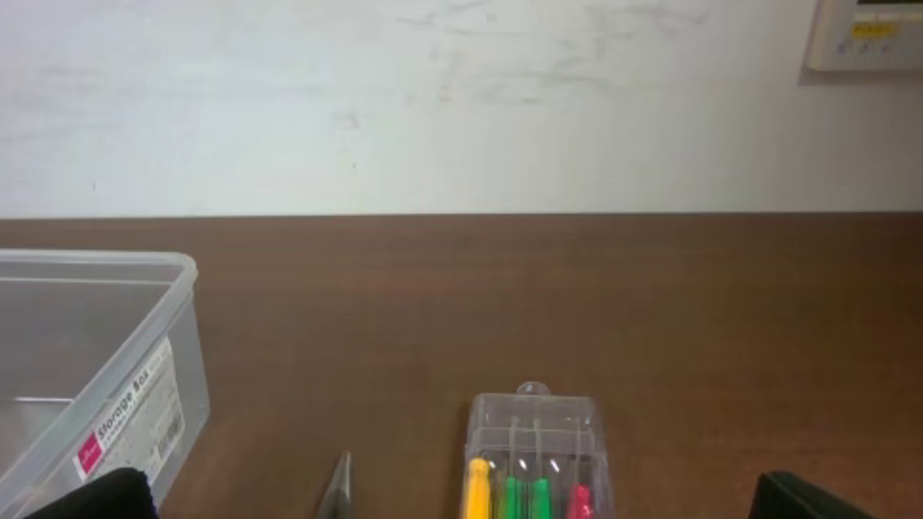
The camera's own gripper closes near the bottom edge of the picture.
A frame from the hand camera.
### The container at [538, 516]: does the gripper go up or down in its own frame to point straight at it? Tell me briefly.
The gripper should go down.

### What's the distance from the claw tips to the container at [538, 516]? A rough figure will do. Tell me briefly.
About 23 cm from the container at [538, 516].

